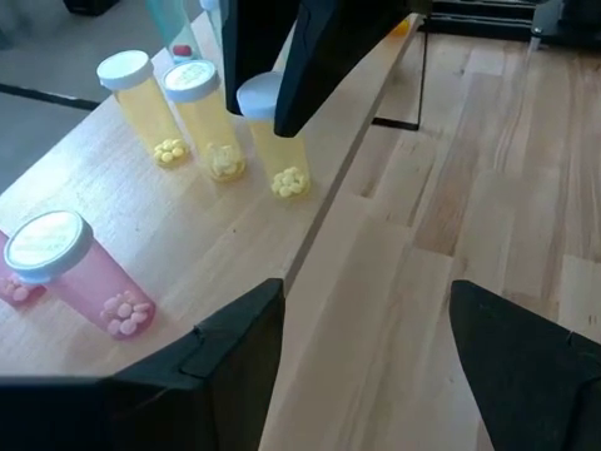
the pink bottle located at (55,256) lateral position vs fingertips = 10.3 cm left
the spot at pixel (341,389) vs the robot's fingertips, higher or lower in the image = lower
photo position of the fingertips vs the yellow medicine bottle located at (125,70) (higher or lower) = lower
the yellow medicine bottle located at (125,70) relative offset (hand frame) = 11.7 cm left, 6.1 cm up and 12.0 cm forward
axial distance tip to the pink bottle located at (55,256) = 2.5 cm
